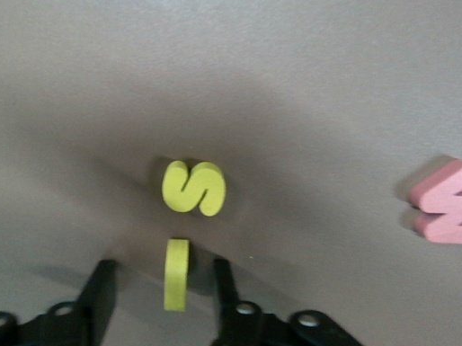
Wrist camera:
> quick check: the yellow letter at 186,190 left or right of the tool tip
Tell me briefly.
Should be right.
> Vertically, in the tool's frame, how far is it from the tool tip's line to the yellow letter at 186,190? Answer in a sentence.
Moving 48 mm up aligns it.
> Give me the range from the camera to the yellow letter at 186,190. Tell me briefly.
136 mm.
